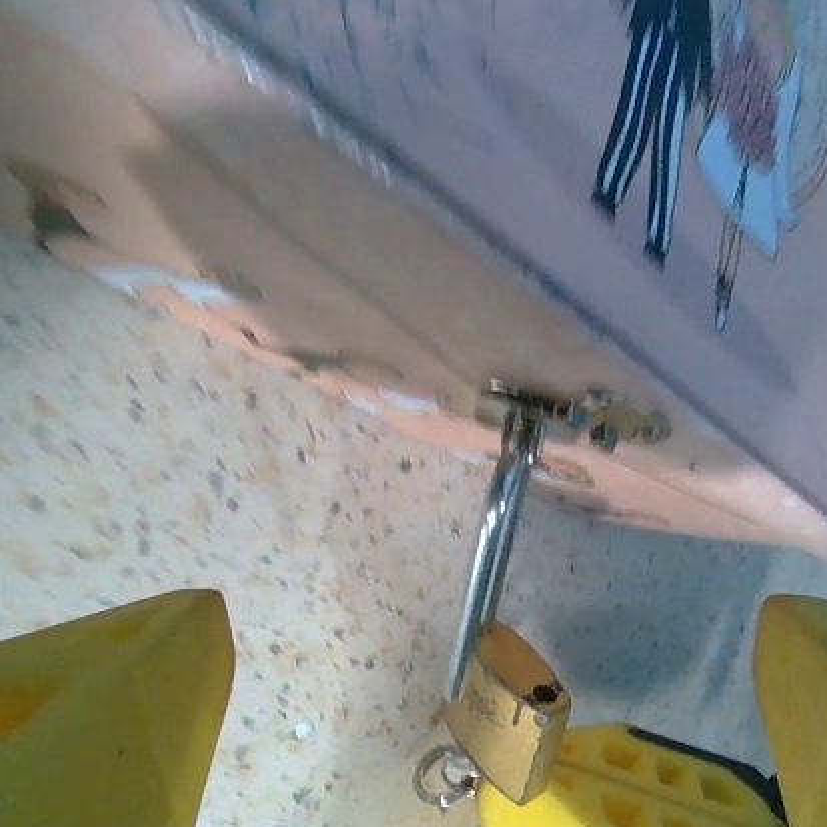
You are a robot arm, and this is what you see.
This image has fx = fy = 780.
The distance between the camera and the padlock at (509, 715) comes out to six inches.
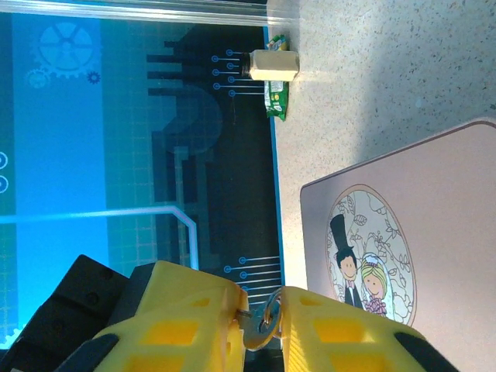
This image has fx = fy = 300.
The distance between the camera and the small bottle comes out to twenty-one inches.
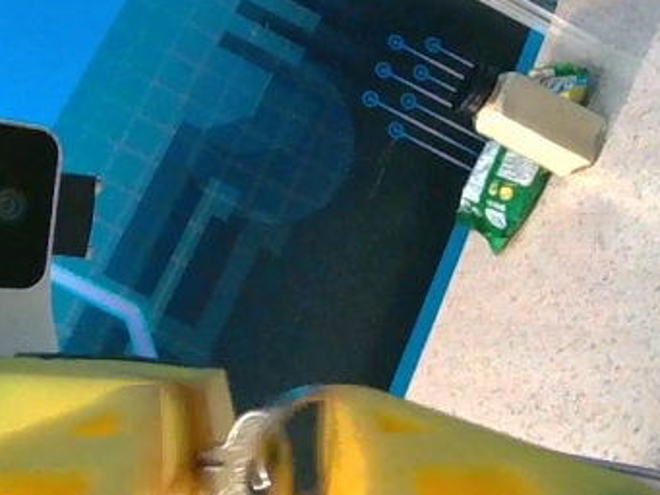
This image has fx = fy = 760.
The distance between the camera and the small bottle comes out to twenty-two inches.
